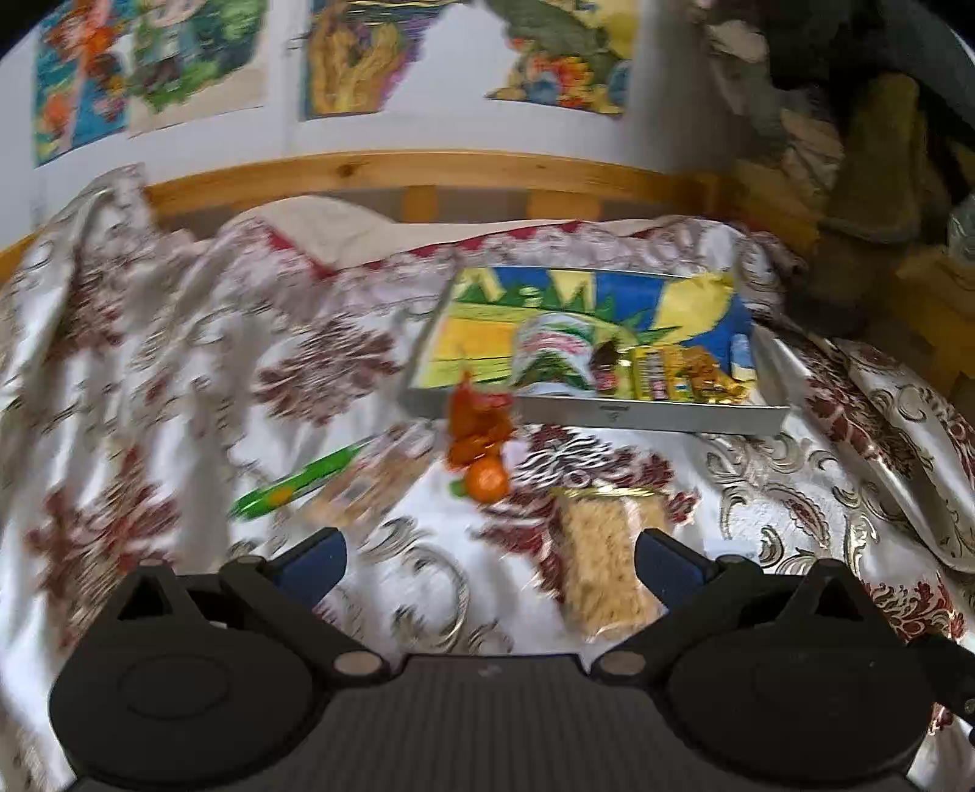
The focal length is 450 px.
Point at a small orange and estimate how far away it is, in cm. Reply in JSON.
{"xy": [485, 479], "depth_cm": 33.1}
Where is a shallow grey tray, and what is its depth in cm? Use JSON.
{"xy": [428, 403], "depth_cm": 39.9}
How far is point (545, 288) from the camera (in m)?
0.552
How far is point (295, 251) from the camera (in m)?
0.474
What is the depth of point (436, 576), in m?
0.251
